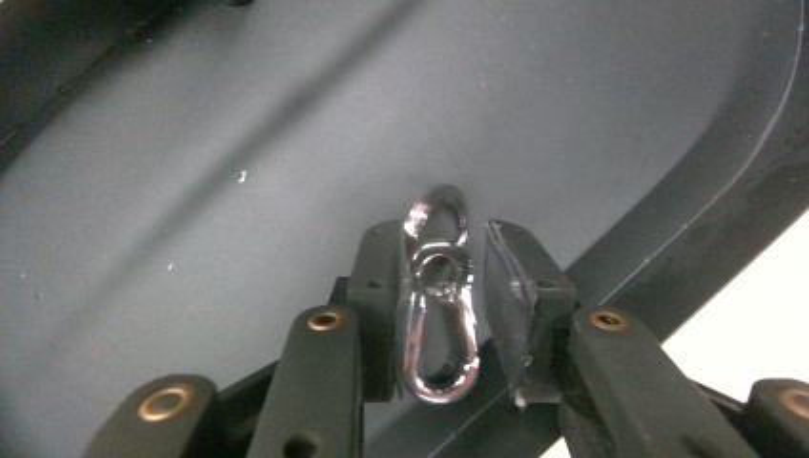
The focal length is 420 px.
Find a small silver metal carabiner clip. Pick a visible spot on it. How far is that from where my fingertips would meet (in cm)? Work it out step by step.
Where the fingertips would meet: pixel (440, 256), depth ≈ 11.4 cm
Small silver metal carabiner clip: pixel (447, 292), depth ≈ 9.5 cm
Ahead = object depth − fingertip depth = 9.5 − 11.4 = -1.9 cm
Right of the fingertips ≈ 0.0 cm
Down from the fingertips ≈ 0.7 cm
Straight-line distance = √(ahead² + right² + down²) = √((-1.9)² + 0.0² + 0.7²) = 2.0 cm
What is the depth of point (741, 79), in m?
0.13
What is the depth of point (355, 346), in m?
0.07
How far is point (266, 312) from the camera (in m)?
0.12
